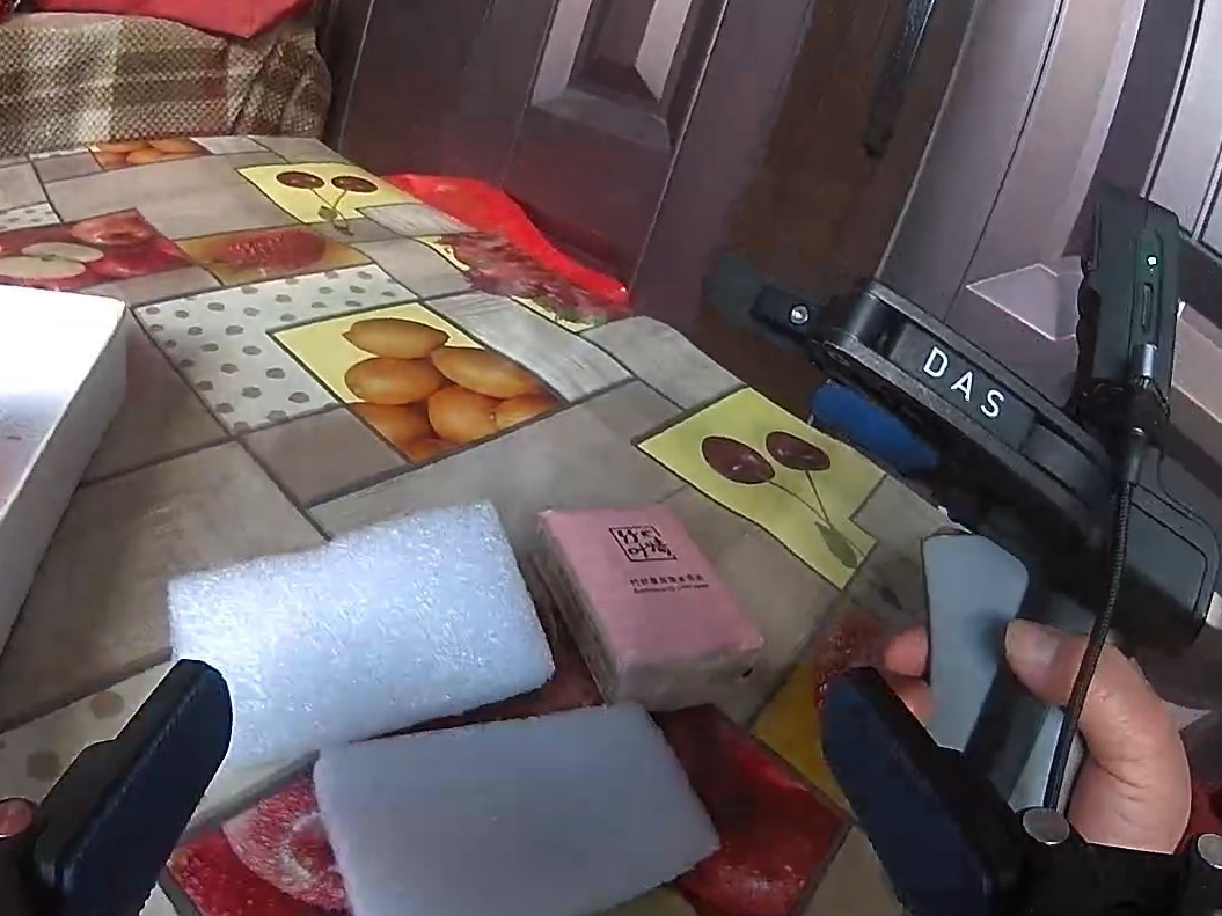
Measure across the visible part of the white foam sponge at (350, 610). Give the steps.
True span ≈ 5.1 cm
Opposite edges: (332, 541), (383, 733)
Span in pixels = √((383 - 332)² + (733 - 541)²) = 199 px
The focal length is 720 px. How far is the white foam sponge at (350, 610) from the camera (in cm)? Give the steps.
Distance = focal length · true span / span in pixels = 720 · 5.1 / 199 = 18.5 cm
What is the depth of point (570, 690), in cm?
21.0
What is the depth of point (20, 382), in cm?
24.3
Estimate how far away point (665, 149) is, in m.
0.69
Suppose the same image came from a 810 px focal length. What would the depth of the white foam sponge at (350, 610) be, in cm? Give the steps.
Distance = focal length · true span / span in pixels = 810 · 5.1 / 199 = 20.8 cm
